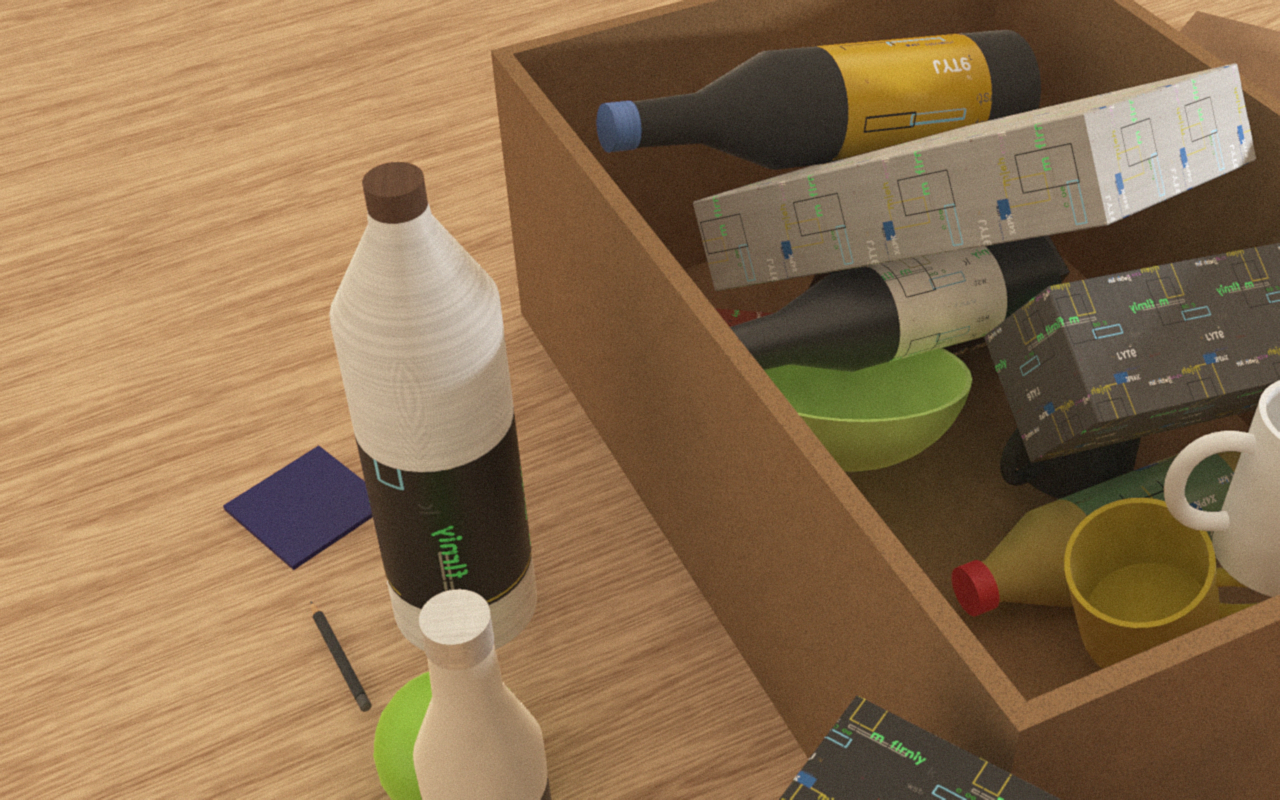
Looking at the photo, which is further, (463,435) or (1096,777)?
(463,435)

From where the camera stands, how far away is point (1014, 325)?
884 millimetres

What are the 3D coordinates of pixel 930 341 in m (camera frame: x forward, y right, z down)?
(0.967, 0.174, -0.035)

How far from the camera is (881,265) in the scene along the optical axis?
96.7 centimetres

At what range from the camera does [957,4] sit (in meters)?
1.177

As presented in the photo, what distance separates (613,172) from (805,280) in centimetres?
17.3

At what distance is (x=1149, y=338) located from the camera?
0.859 m

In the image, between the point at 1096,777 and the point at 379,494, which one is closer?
the point at 1096,777

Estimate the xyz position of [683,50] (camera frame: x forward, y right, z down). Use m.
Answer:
(1.100, 0.030, -0.239)

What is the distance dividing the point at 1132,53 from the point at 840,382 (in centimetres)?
29.6

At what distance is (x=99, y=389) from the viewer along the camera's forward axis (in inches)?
45.33

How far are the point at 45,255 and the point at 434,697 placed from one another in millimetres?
730

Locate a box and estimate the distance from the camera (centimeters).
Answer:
[983, 182], 86.0 centimeters

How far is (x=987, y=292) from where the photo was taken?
0.968 metres

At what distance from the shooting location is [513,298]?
1.210m

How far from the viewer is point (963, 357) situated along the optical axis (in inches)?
44.65

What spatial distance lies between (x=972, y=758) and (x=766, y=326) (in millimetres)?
363
